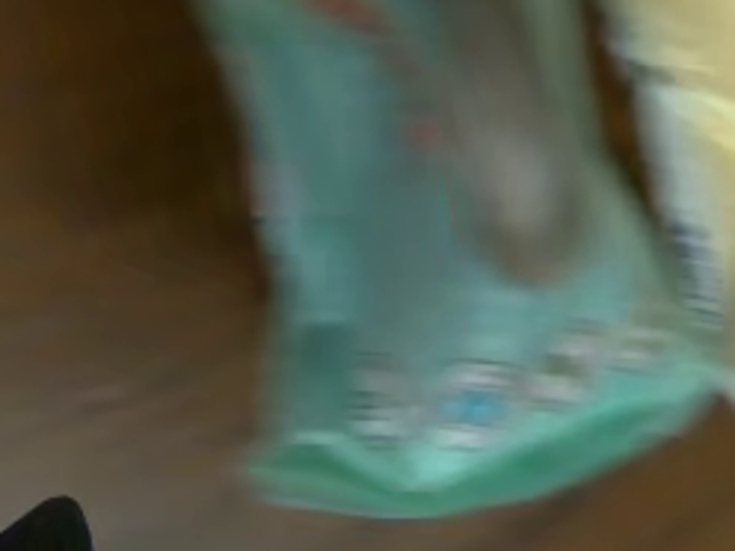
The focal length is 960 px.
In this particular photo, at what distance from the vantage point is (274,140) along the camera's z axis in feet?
0.467

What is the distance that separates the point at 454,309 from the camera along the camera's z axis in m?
0.140

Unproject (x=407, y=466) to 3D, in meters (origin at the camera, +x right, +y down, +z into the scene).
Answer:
(0.006, 0.028, 0.144)

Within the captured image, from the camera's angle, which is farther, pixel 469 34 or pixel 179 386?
pixel 179 386

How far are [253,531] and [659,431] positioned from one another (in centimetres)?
7.0

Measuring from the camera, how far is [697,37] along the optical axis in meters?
0.155

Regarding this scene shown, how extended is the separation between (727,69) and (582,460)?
0.228 ft

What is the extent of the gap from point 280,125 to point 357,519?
7.0 centimetres

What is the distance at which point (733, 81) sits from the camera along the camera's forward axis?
158 millimetres

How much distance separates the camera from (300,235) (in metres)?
0.146

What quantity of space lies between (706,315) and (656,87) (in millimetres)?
42

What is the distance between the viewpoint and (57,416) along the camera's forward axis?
6.18 inches

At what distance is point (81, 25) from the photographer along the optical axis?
5.87 inches

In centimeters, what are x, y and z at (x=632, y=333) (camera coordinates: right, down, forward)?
(4.1, 0.9, 14.7)

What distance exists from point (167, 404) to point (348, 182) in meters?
0.049

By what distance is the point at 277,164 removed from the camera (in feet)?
0.472

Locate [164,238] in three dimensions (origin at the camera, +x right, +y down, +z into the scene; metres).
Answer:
(-0.032, -0.006, 0.156)

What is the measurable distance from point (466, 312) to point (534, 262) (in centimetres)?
1.2

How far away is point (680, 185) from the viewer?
166 millimetres

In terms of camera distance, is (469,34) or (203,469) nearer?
(469,34)

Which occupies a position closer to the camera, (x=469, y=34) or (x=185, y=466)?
(x=469, y=34)
